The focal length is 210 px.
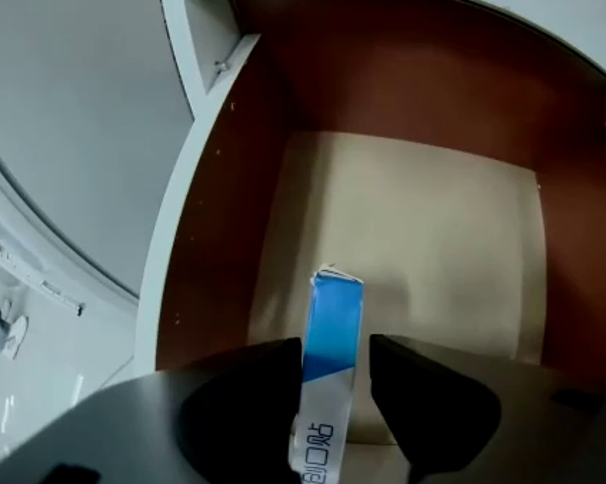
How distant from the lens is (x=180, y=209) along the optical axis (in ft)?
0.31

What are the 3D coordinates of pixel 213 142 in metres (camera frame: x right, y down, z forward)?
(-0.050, -0.054, 0.109)

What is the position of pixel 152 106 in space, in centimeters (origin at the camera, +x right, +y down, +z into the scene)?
(-38.1, -32.8, 42.9)

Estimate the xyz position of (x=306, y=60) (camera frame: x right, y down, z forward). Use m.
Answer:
(-0.001, -0.142, 0.139)

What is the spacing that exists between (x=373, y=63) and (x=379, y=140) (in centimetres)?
8.3

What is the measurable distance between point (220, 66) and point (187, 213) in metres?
0.10

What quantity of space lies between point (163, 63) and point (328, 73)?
1.878ft

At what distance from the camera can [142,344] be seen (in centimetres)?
8.4

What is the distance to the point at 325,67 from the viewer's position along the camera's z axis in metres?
0.14

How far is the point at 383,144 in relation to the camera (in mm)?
198

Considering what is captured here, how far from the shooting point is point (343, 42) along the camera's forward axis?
4.59 inches

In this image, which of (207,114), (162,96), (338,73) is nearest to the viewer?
(207,114)

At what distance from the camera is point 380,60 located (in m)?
0.12

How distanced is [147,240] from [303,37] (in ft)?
1.82

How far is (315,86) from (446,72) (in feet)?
0.35

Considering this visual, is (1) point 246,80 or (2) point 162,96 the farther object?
(2) point 162,96

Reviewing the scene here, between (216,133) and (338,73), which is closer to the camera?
(216,133)

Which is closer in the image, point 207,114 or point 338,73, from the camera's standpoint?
point 207,114

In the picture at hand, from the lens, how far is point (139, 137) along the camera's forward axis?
41.8 cm

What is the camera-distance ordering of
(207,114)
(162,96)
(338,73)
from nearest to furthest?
(207,114)
(338,73)
(162,96)

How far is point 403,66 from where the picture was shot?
0.400ft

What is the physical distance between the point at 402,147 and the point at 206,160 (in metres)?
0.18

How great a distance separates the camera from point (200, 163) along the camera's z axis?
10.3 centimetres
